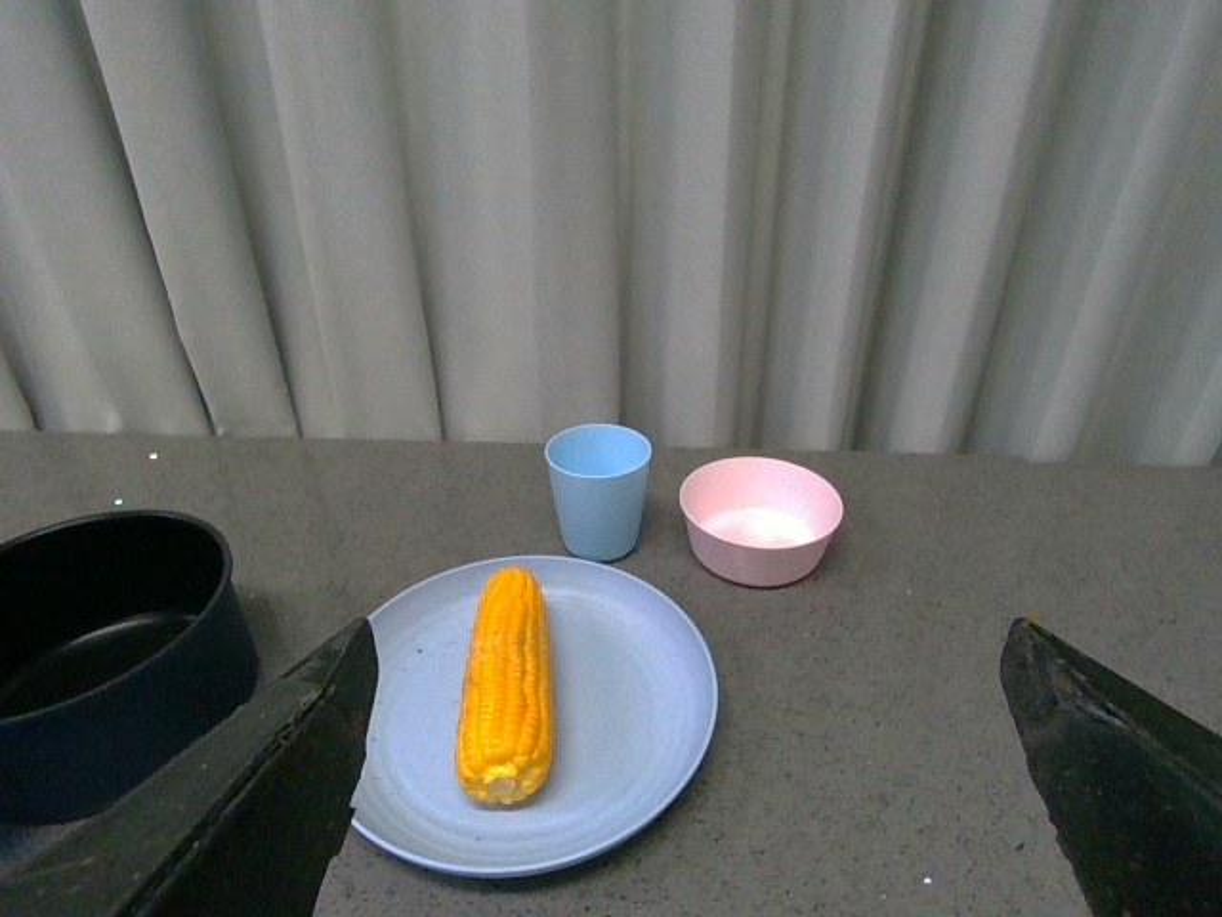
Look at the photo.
The width of the corn is five centimetres.
Relative to the camera, the corn sits at a depth of thirty-seven centimetres.
